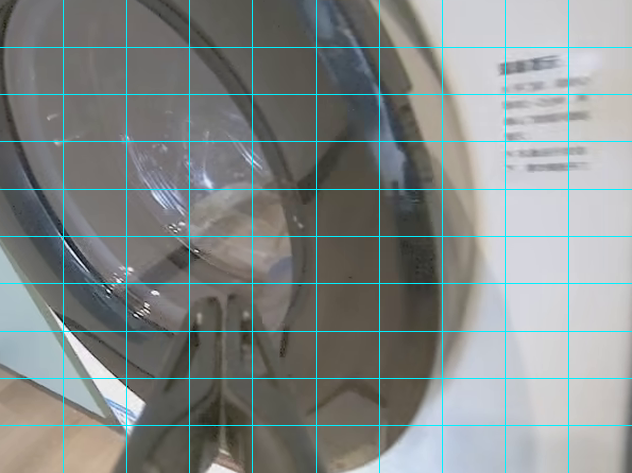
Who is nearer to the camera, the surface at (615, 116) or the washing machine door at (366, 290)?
The surface at (615, 116) is closer to the camera.

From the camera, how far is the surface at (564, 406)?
It's about 26.4 cm away.

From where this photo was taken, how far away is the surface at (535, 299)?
The camera is 24.2 cm from the surface at (535, 299).

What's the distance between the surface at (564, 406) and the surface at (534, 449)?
Looks like 4.1 cm.

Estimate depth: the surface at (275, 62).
21.4 cm or so.

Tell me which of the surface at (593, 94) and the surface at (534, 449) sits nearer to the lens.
The surface at (593, 94) is closer.

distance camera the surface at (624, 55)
17.5 cm.

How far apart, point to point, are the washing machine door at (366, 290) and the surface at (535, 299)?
Estimated: 7.1 cm.

